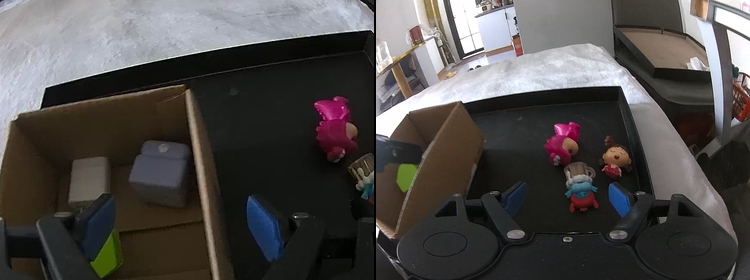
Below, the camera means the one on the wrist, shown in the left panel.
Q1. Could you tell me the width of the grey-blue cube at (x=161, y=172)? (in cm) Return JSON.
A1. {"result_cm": 4.7}

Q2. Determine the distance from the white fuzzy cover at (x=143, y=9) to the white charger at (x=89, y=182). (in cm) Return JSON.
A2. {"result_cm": 32.8}

